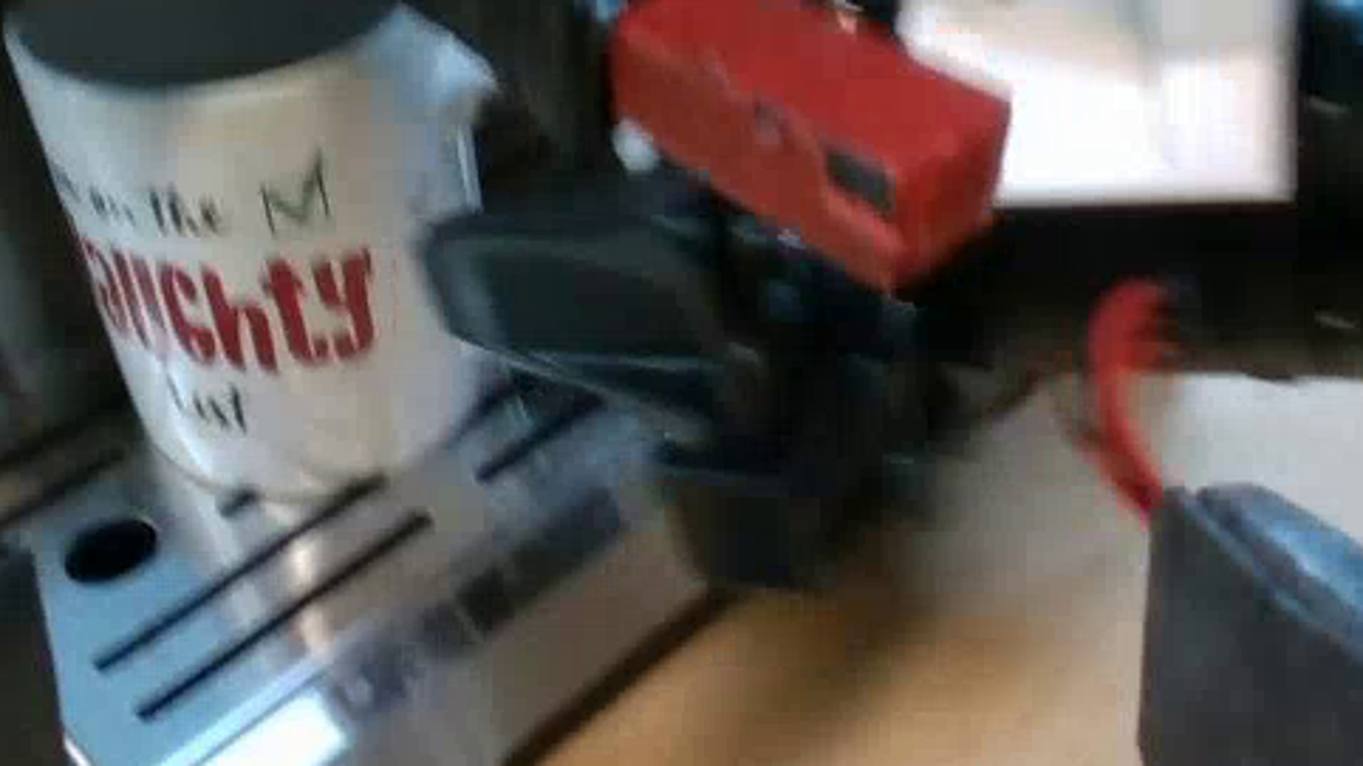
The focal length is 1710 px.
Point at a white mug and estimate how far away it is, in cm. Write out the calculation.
Position in the image: (255, 128)
Endpoints: (83, 256), (470, 120)
Size in the image = sqrt((470 - 83)^2 + (256 - 120)^2) = 410 px
Actual size ≈ 7.7 cm
Distance = focal length * actual size / size in the image = 1710 * 7.7 / 410 = 32.1 cm
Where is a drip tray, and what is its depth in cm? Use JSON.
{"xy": [306, 688], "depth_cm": 31.2}
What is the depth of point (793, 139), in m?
0.190
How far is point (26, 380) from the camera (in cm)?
37.7
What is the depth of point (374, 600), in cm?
32.6
